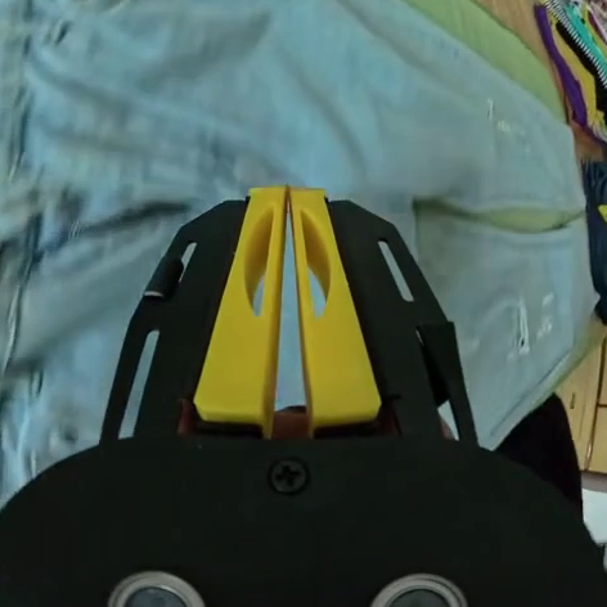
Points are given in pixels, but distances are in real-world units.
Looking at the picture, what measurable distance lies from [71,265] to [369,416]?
0.193 metres

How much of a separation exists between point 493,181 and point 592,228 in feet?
1.865

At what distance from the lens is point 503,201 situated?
47.0 cm

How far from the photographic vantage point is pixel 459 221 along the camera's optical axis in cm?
40.4

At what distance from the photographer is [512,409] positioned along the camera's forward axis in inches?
19.35

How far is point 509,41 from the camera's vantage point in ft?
1.810

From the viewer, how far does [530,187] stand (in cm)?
53.0

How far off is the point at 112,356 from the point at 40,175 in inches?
4.59

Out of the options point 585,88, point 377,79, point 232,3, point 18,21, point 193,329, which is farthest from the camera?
point 585,88

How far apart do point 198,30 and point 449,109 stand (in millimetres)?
329

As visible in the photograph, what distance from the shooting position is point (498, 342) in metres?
0.459

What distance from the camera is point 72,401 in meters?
0.190

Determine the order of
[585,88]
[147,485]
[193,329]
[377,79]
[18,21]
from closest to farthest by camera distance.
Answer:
[147,485]
[193,329]
[18,21]
[377,79]
[585,88]

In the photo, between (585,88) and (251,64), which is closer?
(251,64)

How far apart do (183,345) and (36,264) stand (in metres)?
0.165

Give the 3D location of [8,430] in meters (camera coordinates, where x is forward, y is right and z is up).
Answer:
(0.173, -0.172, -0.089)

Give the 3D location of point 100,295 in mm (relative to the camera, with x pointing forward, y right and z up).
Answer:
(197, -119, 0)

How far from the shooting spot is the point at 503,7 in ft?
1.821

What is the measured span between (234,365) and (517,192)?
58.0 cm

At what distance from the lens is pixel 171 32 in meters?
0.199

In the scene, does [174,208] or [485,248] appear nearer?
[174,208]

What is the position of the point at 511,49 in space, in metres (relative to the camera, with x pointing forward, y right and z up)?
(0.550, 0.446, 0.492)

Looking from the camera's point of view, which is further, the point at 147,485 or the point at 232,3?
the point at 232,3
